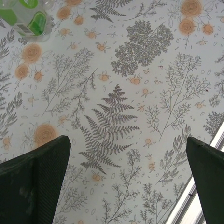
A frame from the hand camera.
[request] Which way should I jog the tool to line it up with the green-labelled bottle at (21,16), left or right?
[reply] Left, judging by the image.
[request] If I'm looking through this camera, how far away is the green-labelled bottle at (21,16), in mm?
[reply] It's 312 mm away.
